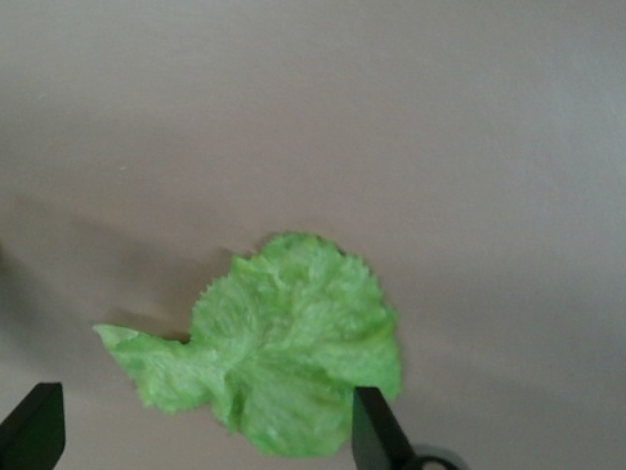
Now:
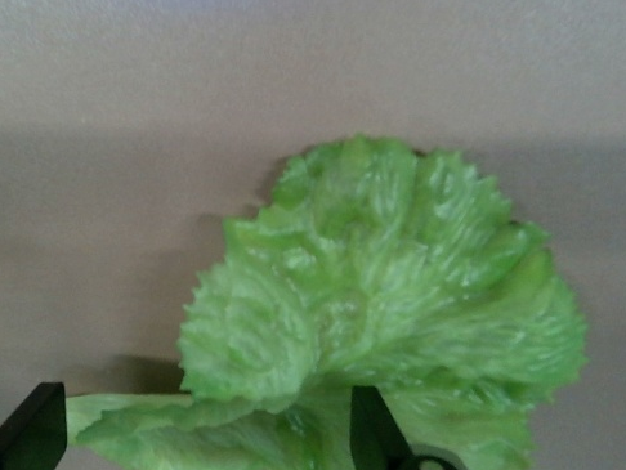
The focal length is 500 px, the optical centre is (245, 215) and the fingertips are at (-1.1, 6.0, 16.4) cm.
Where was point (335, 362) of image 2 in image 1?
[267, 349]
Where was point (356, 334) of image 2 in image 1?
[282, 337]
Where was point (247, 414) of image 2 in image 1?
[212, 360]
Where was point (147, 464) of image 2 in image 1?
[143, 377]
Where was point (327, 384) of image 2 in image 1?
[259, 360]
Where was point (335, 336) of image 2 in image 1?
[271, 335]
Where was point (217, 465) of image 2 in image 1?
[183, 389]
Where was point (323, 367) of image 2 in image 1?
[260, 350]
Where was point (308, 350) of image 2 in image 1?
[254, 337]
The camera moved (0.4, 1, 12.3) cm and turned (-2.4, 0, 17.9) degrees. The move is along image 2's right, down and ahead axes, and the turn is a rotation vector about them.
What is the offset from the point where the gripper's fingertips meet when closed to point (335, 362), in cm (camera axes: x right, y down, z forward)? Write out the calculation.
Same point in image 1: (267, 349)
Lens distortion: small
Without the rotation = (267, 349) rotated by (2.4, 0, -17.9) degrees = (303, 314)
Parallax in y = 314 - 362 = -48 px
Pixels from centre = 314 - 215 = 99 px
Depth = (focal length · move down - pixels from centre · move ahead) / parallax = (500 · 1 - 99 · 12.3) / (-48) = (500 - 1217.7) / (-48) = -717.7 / (-48) = 15.0 cm
Right of the camera = (x - centre x) · depth / focal length = (335 - 245) · 15.0 / 500 = 2.7 cm
Down from the camera = (y - centre y) · depth / focal length = (362 - 215) · 15.0 / 500 = 4.4 cm
Offset = (right, down, depth) - fingertips = (2.7, 4.4, 15.0) - (-1.1, 6.0, 16.4) = (3.8, -1.6, -1.4) cm
Between the fingers? maybe
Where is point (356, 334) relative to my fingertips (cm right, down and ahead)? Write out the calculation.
Same point in image 1: (282, 337)
Lens distortion: small
Without the rotation = (282, 337) rotated by (2.4, 0, -17.9) degrees = (314, 298)
Parallax in x = 314 - 356 = -42 px
Pixels from centre = 314 - 245 = 69 px
Depth = (focal length · move right - pixels from centre · move ahead) / parallax = (500 · 0.4 - 69 · 12.3) / (-42) = (200 - 848.7) / (-42) = -648.7 / (-42) = 15.4 cm
Right of the camera = (x - centre x) · depth / focal length = (356 - 245) · 15.4 / 500 = 3.4 cm
Down from the camera = (y - centre y) · depth / focal length = (334 - 215) · 15.4 / 500 = 3.7 cm
Offset = (right, down, depth) - fingertips = (3.4, 3.7, 15.4) - (-1.1, 6.0, 16.4) = (4.5, -2.3, -1.0) cm
Between the fingers? no
